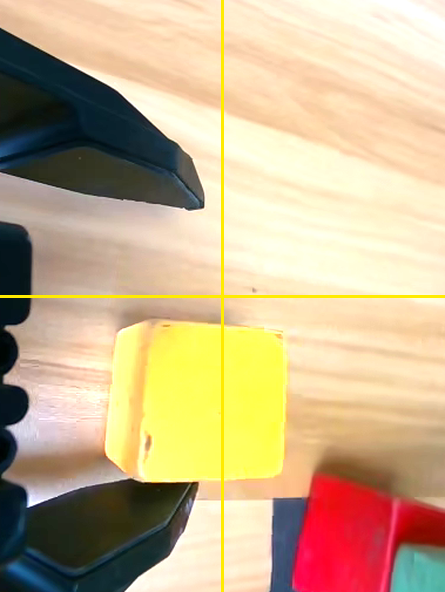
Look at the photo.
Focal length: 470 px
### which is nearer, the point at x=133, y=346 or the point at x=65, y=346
The point at x=133, y=346, it seems.

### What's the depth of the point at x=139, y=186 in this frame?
About 10.3 cm from the camera.

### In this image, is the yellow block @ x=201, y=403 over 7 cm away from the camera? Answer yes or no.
yes

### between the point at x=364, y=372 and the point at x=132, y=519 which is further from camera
The point at x=364, y=372 is the more distant one.

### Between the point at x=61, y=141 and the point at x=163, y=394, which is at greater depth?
My answer is the point at x=163, y=394.

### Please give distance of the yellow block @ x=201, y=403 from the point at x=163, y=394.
About 1.0 cm apart.

